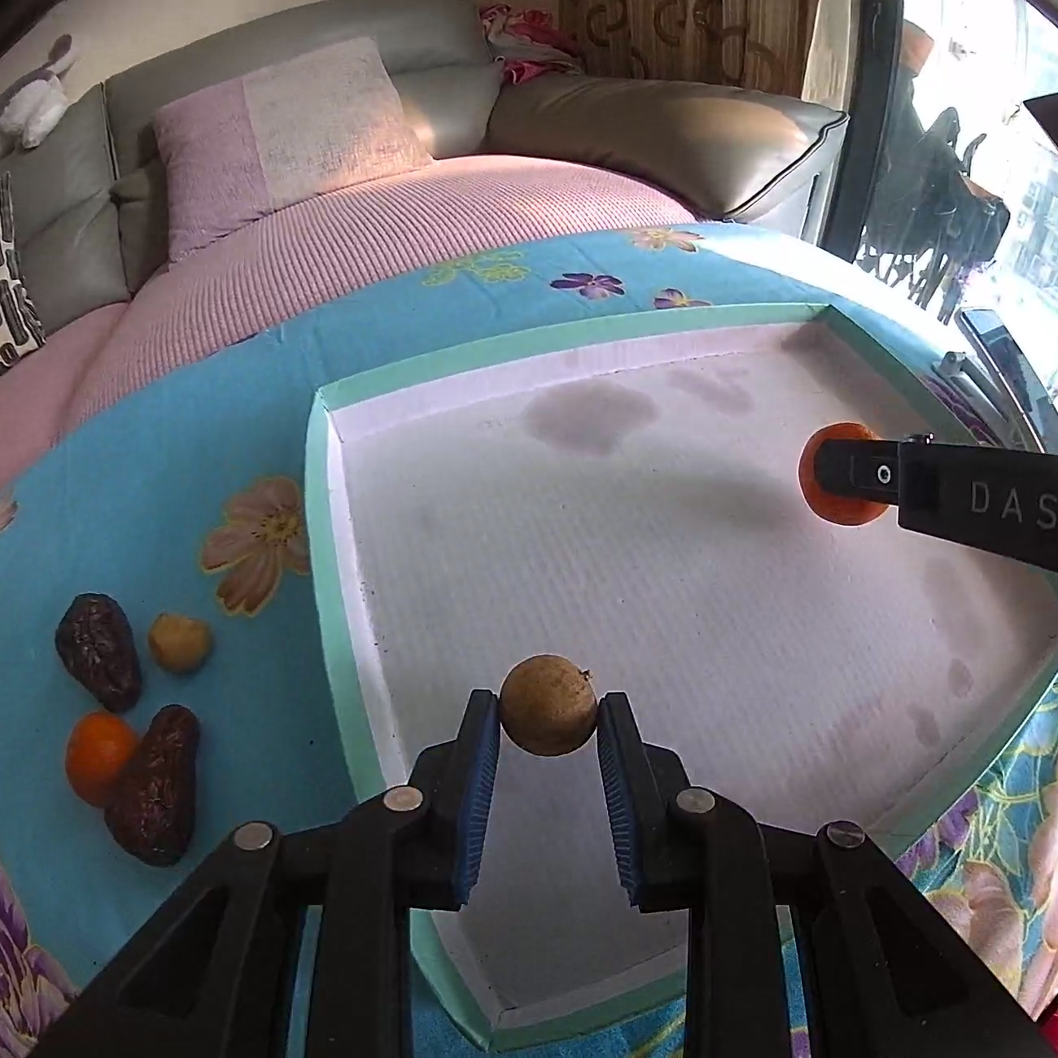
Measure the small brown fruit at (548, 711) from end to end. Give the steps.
Physical size ≈ 2.3 cm
Opposite edges: (548, 655), (548, 755)
Size in pixels = 755 - 655 = 100 px
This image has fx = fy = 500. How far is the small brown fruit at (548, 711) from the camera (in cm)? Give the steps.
Depth = focal length · physical size / size in pixels = 500 · 2.3 / 100 = 11.5 cm
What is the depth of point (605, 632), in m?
0.16
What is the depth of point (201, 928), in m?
0.04
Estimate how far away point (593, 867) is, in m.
0.12
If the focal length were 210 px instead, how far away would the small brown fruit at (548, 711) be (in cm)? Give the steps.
Depth = focal length · physical size / size in pixels = 210 · 2.3 / 100 = 4.8 cm
